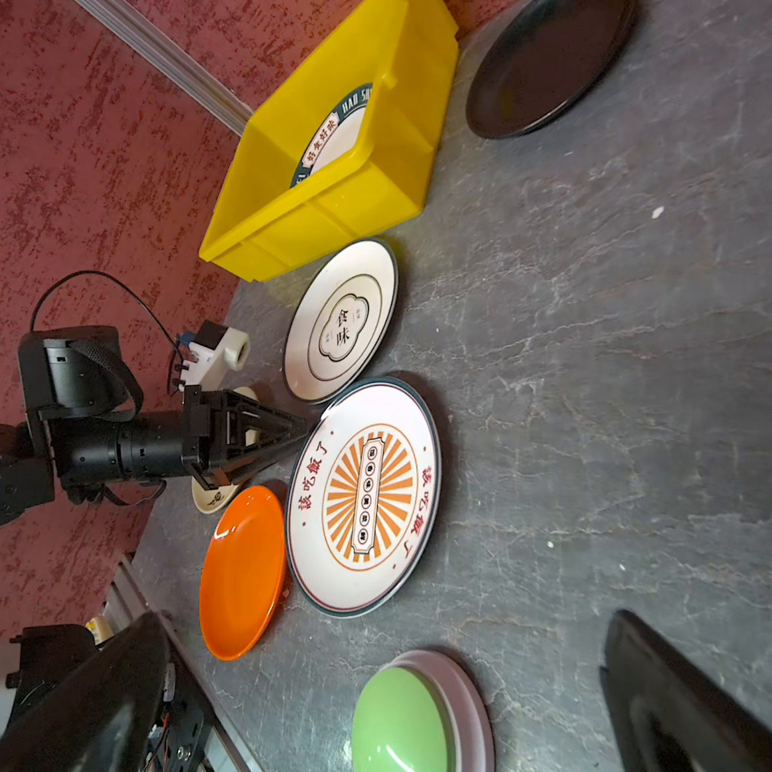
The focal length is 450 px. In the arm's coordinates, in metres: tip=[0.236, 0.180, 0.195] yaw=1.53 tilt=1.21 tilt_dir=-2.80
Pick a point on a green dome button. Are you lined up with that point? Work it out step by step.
Green dome button: at (400, 753)
Spot straight below the gripper: (656, 670)
Error right in the picture ≈ -0.128 m
Error up in the picture ≈ -0.031 m
Picture right, in the arm's axes = (cos(yaw), sin(yaw)) = (cos(1.53), sin(1.53)) = (0.041, 0.999)
Picture up, in the arm's axes = (-sin(yaw), cos(yaw)) = (-0.999, 0.041)
Move = error right × picture right + error up × picture up = -0.128 × (0.041, 0.999) + (-0.031) × (-0.999, 0.041) = (0.026, -0.129) m
New position = tip + move = (0.236, 0.180) + (0.026, -0.129) = (0.262, 0.051) m
Distance to move = √(0.026² + (-0.129)²) = 0.132 m
Lined up (within 0.02 m)? 0.132 ≥ 0.02, so no
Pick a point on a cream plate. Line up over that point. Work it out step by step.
Cream plate: at (369, 466)
Spot straight below the gripper: (656, 670)
Error right in the picture ≈ -0.174 m
Error up in the picture ≈ 0.147 m
Picture right, in the arm's axes = (cos(yaw), sin(yaw)) = (cos(1.53), sin(1.53)) = (0.041, 0.999)
Picture up, in the arm's axes = (-sin(yaw), cos(yaw)) = (-0.999, 0.041)
Move = error right × picture right + error up × picture up = -0.174 × (0.041, 0.999) + 0.147 × (-0.999, 0.041) = (-0.154, -0.168) m
New position = tip + move = (0.236, 0.180) + (-0.154, -0.168) = (0.082, 0.012) m
Distance to move = √((-0.154)² + (-0.168)²) = 0.228 m
Lined up before the move (within 0.02 m)? 0.228 ≥ 0.02, so no
